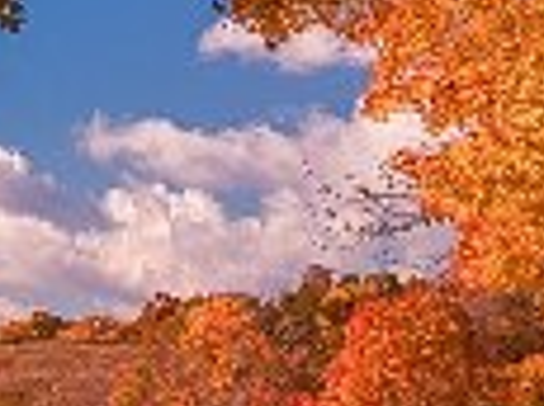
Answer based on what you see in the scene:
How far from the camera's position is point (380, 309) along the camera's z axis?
174 ft

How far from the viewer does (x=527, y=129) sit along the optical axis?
1530 cm

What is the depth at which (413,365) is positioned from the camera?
52673mm

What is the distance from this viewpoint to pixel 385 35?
17.6 metres

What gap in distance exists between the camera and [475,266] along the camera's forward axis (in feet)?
58.4

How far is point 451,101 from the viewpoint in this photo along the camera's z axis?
688 inches

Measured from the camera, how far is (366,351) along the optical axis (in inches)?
2087

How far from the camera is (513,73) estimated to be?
15917mm
